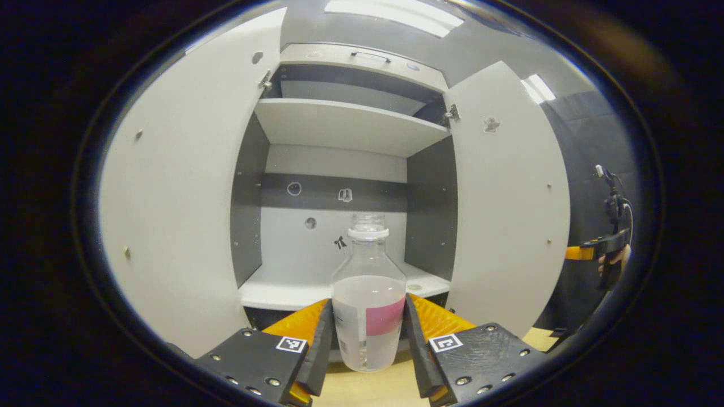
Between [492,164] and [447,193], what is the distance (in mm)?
166

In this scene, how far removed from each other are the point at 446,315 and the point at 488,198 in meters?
0.307

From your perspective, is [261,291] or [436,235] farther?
[436,235]

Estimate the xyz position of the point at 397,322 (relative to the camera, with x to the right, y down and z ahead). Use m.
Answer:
(0.030, 0.115, 0.121)

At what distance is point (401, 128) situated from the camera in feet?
1.471

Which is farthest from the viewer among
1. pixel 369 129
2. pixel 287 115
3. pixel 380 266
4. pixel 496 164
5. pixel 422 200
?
pixel 422 200

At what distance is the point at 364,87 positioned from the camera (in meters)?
0.465

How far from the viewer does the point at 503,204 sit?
268 mm

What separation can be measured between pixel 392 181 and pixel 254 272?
1.870 ft

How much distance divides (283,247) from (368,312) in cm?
47.3

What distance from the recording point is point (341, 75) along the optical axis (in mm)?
397

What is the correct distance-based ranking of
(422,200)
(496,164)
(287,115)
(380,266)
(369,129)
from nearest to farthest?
1. (380,266)
2. (496,164)
3. (287,115)
4. (369,129)
5. (422,200)

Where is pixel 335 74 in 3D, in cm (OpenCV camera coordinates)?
(-7.8, -42.3, 39.3)

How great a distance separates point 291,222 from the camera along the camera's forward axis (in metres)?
0.527

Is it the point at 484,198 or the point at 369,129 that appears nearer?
the point at 484,198

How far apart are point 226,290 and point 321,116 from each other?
0.469m

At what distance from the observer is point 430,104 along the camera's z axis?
49.4cm

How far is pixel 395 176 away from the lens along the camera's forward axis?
66.6 cm

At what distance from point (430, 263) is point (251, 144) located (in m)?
0.602

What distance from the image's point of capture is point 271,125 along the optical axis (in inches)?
16.40

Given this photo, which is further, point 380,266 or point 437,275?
point 437,275

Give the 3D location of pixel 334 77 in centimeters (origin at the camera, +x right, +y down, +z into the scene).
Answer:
(-8.2, -42.1, 40.6)

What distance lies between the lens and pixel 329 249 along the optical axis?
55.6 centimetres
